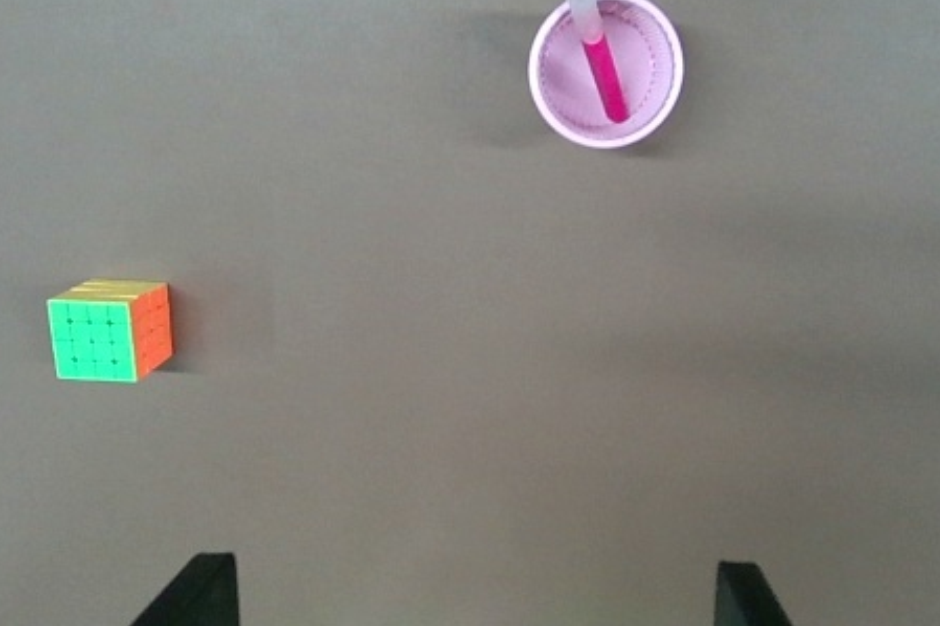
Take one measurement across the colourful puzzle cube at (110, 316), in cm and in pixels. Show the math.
Physical span ≈ 7.5 cm
Edges: (110, 279), (110, 379)
Span in the image = 379 − 279 = 100 px
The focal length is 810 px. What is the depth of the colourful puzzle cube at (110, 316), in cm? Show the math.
Distance from the camera = focal length × physical span / span in the image = 810 × 7.5 / 100 = 60.8 cm
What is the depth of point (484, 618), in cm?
68.9
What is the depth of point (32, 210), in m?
0.604
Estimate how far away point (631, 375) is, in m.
0.625
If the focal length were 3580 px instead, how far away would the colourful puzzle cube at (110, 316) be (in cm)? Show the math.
Distance from the camera = focal length × physical span / span in the image = 3580 × 7.5 / 100 = 268.5 cm
